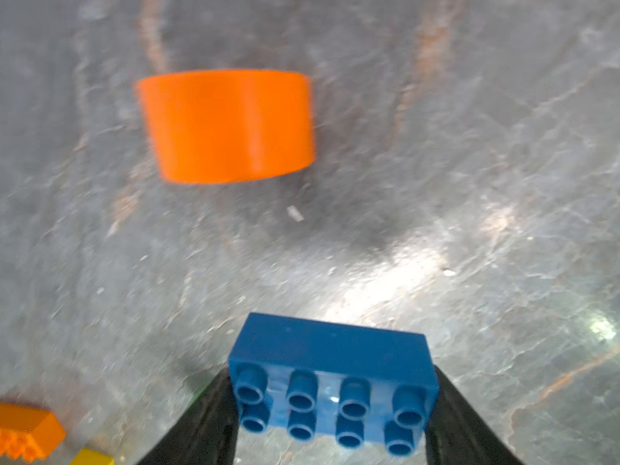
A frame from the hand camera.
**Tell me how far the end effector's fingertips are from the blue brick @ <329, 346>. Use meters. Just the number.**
0.020

